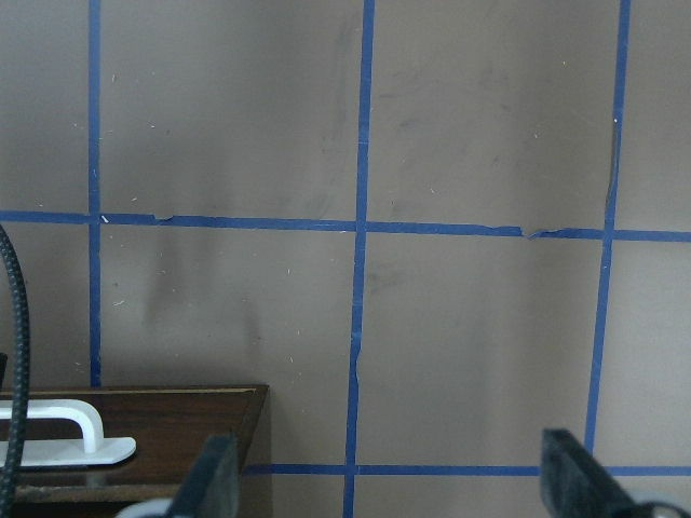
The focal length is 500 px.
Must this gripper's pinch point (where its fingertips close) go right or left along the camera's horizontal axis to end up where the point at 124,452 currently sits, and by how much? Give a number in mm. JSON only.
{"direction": "left", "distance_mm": 165}

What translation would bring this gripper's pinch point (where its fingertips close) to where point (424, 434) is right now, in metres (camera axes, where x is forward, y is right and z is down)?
(0.330, 0.064, 0.112)

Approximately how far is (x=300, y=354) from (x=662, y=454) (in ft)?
1.25

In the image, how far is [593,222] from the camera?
1.563ft

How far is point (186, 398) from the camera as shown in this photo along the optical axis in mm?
448

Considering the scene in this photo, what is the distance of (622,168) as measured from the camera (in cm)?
47.2

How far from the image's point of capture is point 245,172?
458 mm

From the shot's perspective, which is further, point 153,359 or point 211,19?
point 153,359

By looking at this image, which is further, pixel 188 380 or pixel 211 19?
pixel 188 380

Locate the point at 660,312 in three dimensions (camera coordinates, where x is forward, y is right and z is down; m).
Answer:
(0.488, 0.306, 0.050)

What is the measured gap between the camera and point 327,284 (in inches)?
18.57

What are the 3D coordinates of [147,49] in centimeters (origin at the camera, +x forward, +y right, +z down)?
(44.4, -17.7, -18.8)

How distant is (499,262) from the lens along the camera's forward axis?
477 mm

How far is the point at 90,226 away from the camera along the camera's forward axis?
0.46 meters

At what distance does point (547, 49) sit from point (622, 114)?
0.09 m

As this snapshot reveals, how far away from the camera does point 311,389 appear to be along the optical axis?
1.578 feet

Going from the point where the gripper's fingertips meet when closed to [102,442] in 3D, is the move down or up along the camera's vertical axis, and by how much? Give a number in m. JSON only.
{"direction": "down", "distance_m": 0.070}

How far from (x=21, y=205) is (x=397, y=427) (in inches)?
16.02

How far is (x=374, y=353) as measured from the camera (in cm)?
48.0

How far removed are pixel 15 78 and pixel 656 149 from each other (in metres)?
0.59

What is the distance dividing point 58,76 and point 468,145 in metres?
0.37

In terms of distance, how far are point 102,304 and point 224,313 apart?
0.11 meters

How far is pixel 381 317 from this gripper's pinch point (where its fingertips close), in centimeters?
31.7

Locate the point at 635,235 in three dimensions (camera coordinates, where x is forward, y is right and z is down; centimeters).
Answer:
(47.9, 27.6, -2.4)
